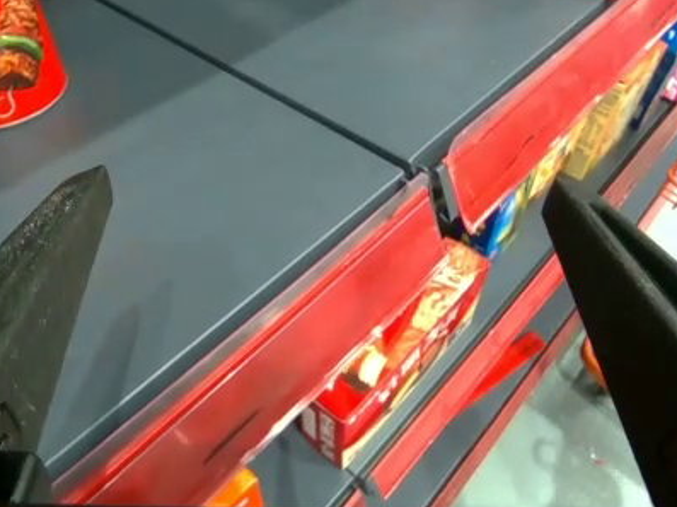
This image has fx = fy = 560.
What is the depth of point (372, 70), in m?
0.282
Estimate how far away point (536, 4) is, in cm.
33.4
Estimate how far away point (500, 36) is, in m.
0.309
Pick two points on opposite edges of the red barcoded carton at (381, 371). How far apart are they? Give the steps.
True span: about 25.2 cm
Endpoints: (318, 448), (479, 254)
Span in the image = sqrt((479 - 318)^2 + (448 - 254)^2) = 252 px
